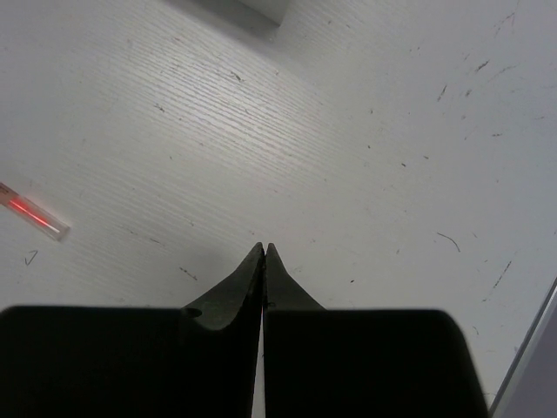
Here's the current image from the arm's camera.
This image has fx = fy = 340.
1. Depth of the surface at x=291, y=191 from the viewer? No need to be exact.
~0.27 metres
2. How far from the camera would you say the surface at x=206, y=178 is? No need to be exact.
~0.26 metres
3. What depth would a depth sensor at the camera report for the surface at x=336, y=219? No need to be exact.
~0.28 metres
